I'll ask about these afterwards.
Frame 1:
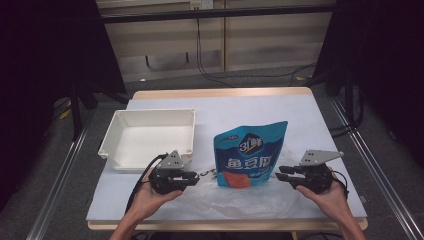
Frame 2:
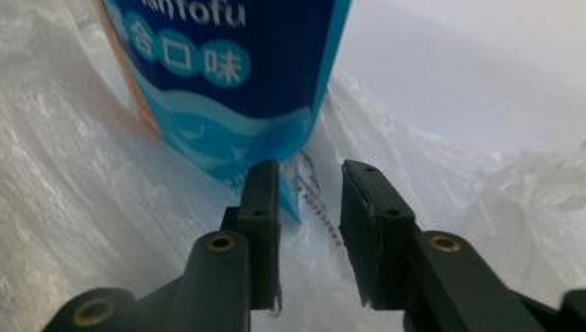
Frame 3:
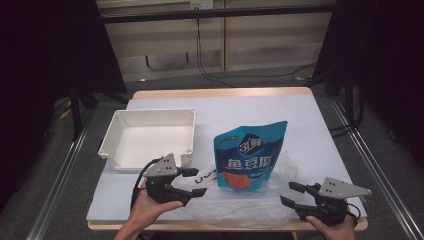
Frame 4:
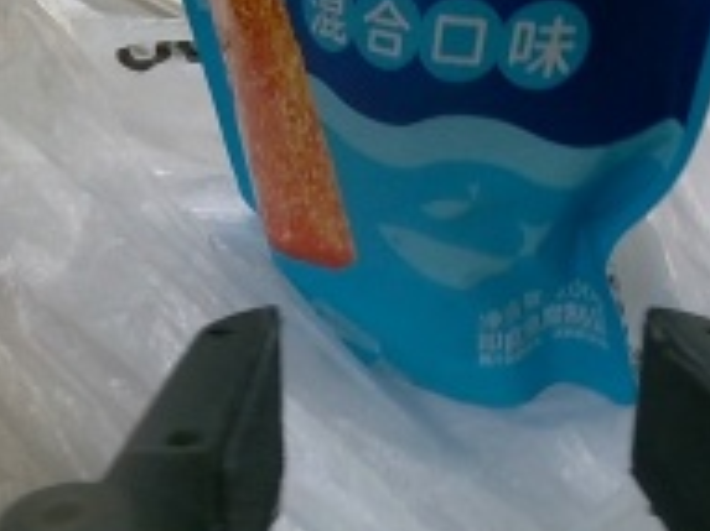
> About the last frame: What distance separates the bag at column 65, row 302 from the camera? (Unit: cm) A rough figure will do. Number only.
25
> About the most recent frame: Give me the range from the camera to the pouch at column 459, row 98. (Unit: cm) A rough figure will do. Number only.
16
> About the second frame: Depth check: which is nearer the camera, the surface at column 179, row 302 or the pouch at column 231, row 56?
surface at column 179, row 302
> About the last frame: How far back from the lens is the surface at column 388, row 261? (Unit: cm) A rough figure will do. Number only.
19
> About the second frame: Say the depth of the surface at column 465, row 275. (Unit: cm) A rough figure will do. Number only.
6
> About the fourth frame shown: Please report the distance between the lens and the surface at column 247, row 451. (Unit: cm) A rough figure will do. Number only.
8
